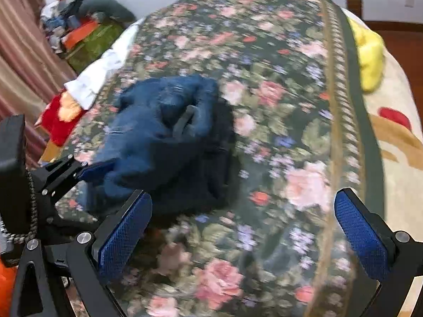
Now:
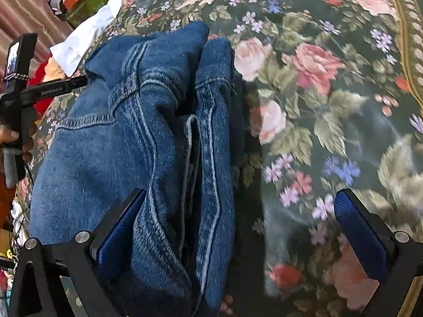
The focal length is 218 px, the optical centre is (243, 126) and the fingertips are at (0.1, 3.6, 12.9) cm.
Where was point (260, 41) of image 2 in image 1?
[239, 82]
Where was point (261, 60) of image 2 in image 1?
[240, 93]
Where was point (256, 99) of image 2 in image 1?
[237, 113]
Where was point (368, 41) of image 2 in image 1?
[304, 74]
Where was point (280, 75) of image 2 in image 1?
[250, 100]
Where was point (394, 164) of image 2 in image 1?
[310, 134]
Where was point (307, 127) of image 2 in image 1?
[265, 125]
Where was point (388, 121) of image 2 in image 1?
[307, 115]
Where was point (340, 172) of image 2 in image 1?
[283, 143]
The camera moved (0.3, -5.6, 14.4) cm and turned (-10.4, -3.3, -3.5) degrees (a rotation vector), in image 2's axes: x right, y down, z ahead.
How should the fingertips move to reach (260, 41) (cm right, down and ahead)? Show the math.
Same point in image 1: (239, 82)
Lens distortion: small
Without the rotation = (239, 82) rotated by (10.4, 3.3, 3.5) degrees = (256, 39)
Disparity in x = 256 - 260 = -4 px, too small to triangulate
Estimated depth ≈ 20.9 cm
Right of the camera ≈ 1.7 cm
Down from the camera ≈ -8.7 cm
Offset = (right, down, depth) - fingertips = (1.7, -8.7, 20.9) - (0.1, 3.6, 12.9) = (1.6, -12.3, 8.0) cm
Between the fingers? no
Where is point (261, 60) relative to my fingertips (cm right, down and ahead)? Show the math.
Same point in image 1: (240, 93)
Lens distortion: small
Without the rotation = (240, 93) rotated by (10.4, 3.3, 3.5) degrees = (256, 51)
Disparity in y = 51 - 60 = -9 px, too small to triangulate
Estimated depth ≈ 20.2 cm
Right of the camera ≈ 1.8 cm
Down from the camera ≈ -6.3 cm
Offset = (right, down, depth) - fingertips = (1.8, -6.3, 20.2) - (0.1, 3.6, 12.9) = (1.7, -9.9, 7.3) cm
Between the fingers? no
